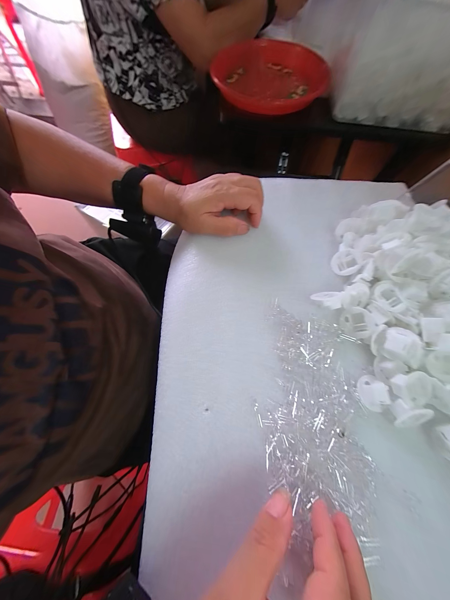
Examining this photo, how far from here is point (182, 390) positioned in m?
0.193

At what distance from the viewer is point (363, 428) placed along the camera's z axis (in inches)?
7.34

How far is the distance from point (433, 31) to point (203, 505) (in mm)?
629

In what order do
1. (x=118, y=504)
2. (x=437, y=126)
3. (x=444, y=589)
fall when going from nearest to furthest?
(x=444, y=589) → (x=437, y=126) → (x=118, y=504)

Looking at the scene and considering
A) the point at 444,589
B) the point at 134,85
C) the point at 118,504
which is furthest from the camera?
the point at 134,85

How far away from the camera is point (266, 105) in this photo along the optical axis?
1.221 ft

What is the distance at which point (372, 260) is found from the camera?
0.227m

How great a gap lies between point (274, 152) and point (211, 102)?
246 mm

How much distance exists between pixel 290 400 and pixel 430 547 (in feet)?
0.492

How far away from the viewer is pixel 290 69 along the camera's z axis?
0.433m

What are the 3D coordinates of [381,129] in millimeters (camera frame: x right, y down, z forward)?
(307, -334, 388)

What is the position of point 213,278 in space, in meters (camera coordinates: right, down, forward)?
(-0.014, -0.027, 0.240)

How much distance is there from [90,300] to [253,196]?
0.729 ft

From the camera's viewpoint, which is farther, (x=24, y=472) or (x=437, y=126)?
(x=437, y=126)

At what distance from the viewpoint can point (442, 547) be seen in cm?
16.2

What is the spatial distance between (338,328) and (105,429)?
0.306 m

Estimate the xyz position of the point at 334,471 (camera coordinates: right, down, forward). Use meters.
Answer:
(0.095, 0.149, 0.172)

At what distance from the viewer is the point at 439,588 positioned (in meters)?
0.152

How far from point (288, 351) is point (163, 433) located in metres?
0.141

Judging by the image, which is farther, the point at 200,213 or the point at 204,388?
the point at 200,213

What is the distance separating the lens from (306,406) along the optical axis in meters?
0.189

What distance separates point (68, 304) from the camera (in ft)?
0.681

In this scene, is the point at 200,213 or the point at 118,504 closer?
the point at 200,213
